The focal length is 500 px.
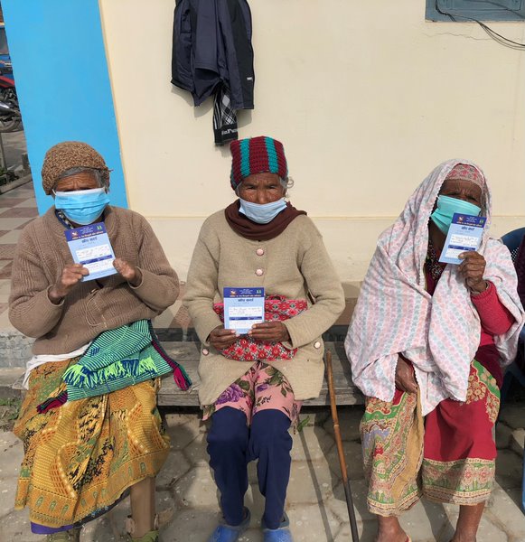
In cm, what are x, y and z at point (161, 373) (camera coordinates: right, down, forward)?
(-50, 51, 246)

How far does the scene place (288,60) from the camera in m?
4.14

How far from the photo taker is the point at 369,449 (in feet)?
7.23

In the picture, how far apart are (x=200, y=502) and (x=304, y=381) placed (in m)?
0.86

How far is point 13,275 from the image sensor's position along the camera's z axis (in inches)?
93.6

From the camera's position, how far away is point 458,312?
2188mm

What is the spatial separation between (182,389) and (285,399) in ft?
1.90

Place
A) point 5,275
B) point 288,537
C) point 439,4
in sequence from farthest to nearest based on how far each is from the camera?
1. point 5,275
2. point 439,4
3. point 288,537

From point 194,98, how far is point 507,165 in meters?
2.80

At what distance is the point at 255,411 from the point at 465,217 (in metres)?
1.24

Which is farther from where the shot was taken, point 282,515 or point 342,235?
point 342,235

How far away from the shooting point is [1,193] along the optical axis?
865 cm

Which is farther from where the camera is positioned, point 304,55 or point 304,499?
point 304,55

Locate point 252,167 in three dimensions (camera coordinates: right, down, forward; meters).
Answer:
(-0.05, -0.48, 2.31)

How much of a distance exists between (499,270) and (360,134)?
243cm

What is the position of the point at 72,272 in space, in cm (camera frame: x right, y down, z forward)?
(-82, 1, 213)

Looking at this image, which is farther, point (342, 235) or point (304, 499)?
point (342, 235)

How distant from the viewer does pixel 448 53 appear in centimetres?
408

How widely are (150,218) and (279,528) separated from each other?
3098 mm

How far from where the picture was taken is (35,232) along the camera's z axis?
2357mm

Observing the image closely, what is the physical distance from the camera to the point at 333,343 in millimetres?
3021

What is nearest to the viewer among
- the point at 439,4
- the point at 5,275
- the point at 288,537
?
the point at 288,537

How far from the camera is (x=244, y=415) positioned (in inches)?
87.7
